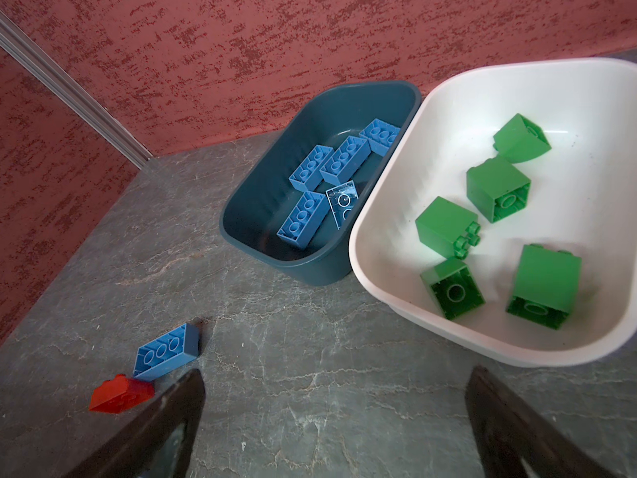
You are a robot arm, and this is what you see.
To blur out the green lego near 542,302 for privacy, which half of the image should I blur, right or left?
right
If you cut the photo in half but wanted to keep the white tub near 595,102, which half would you throw away, left or right?
left
For 'the gripper does not have the green lego near 542,302 on its ___ side' to be accurate in the camera view, which word goes in the blank, right or left?
left
From which side should air be blown at the white tub near 595,102 to move it away from the photo's middle, left or right?
left
